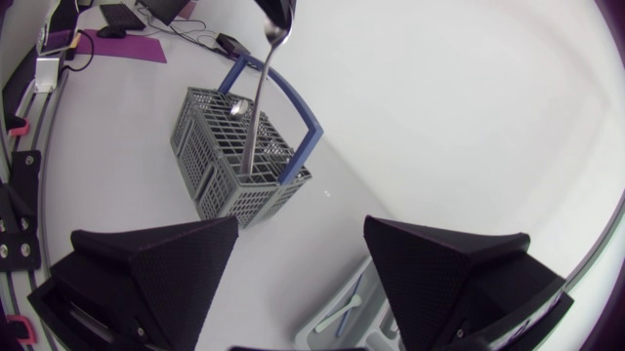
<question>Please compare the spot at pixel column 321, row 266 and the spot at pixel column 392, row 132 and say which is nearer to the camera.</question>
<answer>the spot at pixel column 321, row 266</answer>
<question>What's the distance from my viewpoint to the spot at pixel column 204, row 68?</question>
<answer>0.709 m</answer>
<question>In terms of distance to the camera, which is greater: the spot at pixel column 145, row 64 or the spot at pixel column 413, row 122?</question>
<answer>the spot at pixel column 413, row 122</answer>
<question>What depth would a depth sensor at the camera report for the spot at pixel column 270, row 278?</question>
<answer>0.304 m</answer>
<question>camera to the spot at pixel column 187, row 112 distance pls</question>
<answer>0.320 m</answer>
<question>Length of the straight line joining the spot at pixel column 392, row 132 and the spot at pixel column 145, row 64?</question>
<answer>0.852 m</answer>
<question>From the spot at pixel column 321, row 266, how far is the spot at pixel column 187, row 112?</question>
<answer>0.360 m</answer>
